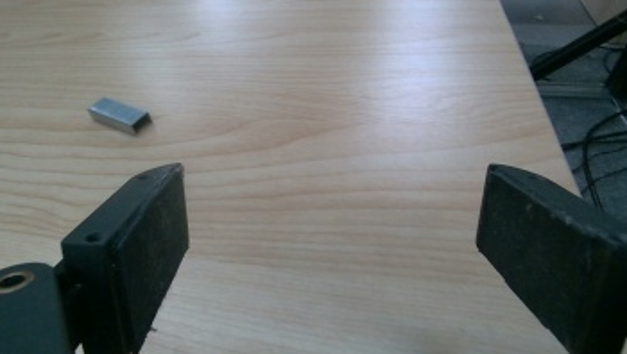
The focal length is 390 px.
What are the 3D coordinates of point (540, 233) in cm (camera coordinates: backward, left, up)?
(-7.6, -4.4, -1.1)

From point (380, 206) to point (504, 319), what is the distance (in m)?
0.058

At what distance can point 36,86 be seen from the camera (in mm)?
246

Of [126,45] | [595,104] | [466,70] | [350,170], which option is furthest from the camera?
[595,104]

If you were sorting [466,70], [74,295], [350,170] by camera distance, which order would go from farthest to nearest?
[466,70] → [350,170] → [74,295]

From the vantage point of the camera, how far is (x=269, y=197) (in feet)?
0.552

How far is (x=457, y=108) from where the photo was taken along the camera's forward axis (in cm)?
20.1

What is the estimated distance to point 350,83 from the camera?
0.731 feet

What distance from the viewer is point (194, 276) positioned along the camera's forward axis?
0.144 m

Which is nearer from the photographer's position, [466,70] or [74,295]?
[74,295]

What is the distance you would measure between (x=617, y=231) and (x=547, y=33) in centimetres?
180.5

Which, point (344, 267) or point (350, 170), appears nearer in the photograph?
point (344, 267)

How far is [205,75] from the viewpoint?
0.240 meters

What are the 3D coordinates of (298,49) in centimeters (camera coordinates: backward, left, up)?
(-25.4, 1.0, 8.4)

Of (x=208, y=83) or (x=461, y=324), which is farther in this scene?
(x=208, y=83)

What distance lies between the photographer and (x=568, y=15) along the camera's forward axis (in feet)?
5.275

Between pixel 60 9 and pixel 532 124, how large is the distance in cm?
38.3

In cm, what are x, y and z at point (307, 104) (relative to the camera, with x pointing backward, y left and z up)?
(-21.2, 0.4, 4.0)

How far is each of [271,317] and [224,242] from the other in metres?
0.037

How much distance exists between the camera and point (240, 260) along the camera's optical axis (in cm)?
14.8

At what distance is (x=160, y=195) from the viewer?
8.0cm

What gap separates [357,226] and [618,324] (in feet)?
0.313

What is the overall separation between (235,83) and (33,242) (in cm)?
13.1
